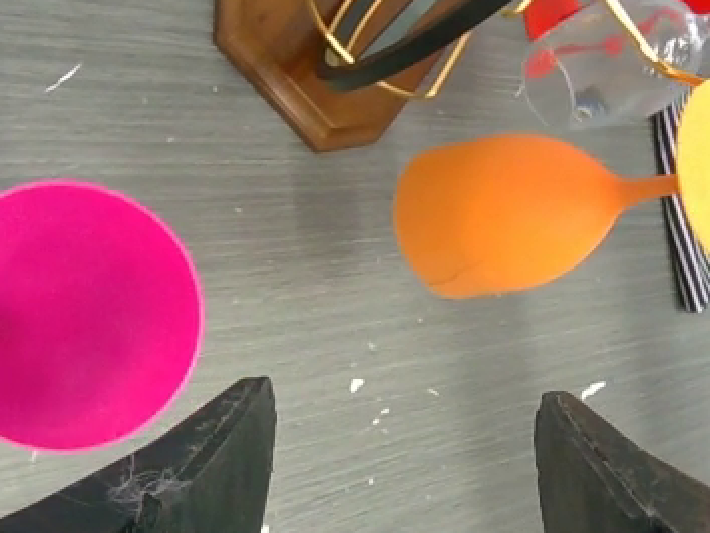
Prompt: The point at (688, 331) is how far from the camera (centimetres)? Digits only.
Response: 71.9

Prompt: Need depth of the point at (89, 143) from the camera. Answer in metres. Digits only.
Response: 0.421

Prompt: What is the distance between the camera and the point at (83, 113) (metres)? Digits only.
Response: 0.421

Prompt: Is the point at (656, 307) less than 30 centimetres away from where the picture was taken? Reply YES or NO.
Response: NO

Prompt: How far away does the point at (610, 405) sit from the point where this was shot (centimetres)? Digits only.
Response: 64.2

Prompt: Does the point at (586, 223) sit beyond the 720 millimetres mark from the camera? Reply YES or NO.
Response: NO

